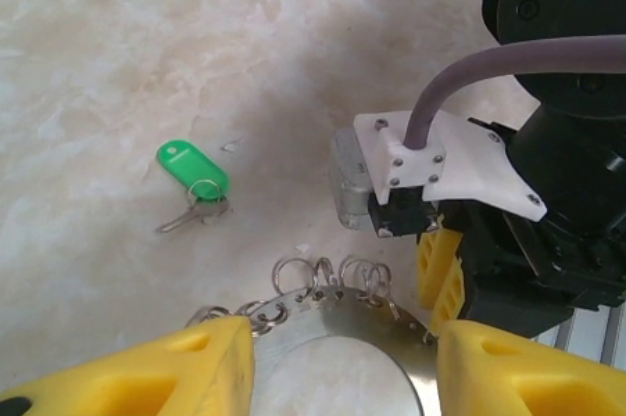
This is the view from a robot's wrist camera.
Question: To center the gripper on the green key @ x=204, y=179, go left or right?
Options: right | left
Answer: left

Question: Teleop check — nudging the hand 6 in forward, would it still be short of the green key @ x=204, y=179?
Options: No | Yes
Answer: Yes

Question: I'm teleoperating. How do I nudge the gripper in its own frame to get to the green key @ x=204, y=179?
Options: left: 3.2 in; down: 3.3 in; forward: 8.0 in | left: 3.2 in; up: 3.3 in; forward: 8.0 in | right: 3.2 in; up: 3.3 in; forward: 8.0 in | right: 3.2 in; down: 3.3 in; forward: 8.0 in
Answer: left: 3.2 in; down: 3.3 in; forward: 8.0 in

